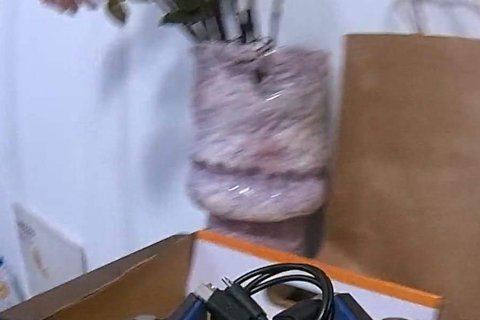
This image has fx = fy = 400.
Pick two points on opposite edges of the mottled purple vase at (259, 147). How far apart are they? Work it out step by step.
Real size ≈ 12.1 cm
Endpoints: (193, 144), (328, 151)
Size in the image = √((328 - 193)² + (151 - 144)²) = 135 px
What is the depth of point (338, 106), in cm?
37.9
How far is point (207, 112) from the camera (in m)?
0.33
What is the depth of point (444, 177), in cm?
29.6
